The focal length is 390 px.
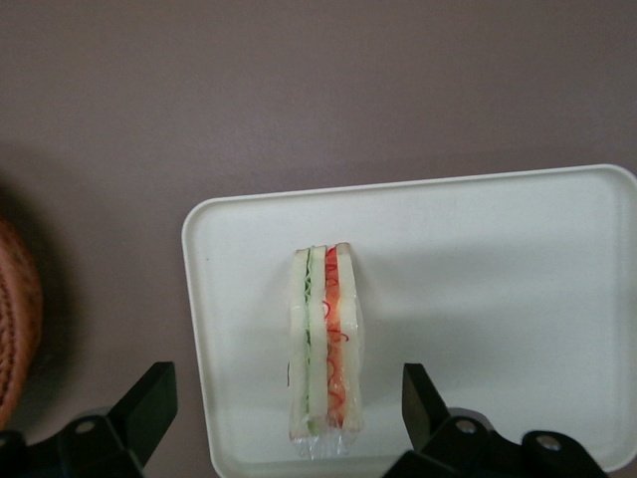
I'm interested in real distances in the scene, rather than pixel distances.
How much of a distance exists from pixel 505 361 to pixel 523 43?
0.876 ft

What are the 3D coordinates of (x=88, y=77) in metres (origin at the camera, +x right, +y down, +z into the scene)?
(-0.198, -0.142, 0.326)

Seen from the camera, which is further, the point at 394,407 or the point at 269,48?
the point at 394,407

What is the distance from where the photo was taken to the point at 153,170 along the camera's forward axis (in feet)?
1.093

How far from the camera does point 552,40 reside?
30.8 centimetres

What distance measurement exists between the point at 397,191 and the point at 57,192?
0.297 meters

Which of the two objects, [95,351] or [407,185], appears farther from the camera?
[95,351]

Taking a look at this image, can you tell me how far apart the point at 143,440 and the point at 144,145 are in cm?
27.4

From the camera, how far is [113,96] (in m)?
0.327

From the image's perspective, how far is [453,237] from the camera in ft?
1.073

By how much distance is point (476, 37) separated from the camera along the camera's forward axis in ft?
1.018

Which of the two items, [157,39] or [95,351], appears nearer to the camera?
[157,39]

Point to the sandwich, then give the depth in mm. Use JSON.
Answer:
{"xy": [323, 343], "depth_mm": 265}

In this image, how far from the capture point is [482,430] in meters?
0.101

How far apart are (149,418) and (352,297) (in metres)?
0.182

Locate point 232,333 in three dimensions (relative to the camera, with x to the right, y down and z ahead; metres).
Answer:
(-0.079, 0.079, 0.344)

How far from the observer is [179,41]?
32.0cm

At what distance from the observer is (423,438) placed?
11.8 centimetres
